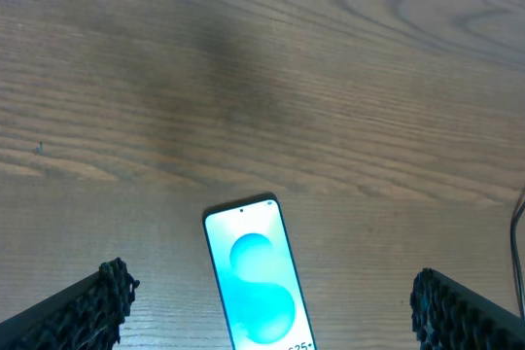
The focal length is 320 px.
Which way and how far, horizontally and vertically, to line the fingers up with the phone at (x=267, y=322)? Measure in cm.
0.3 to the left and 17.7 down

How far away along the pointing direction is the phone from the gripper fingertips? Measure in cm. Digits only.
13.0

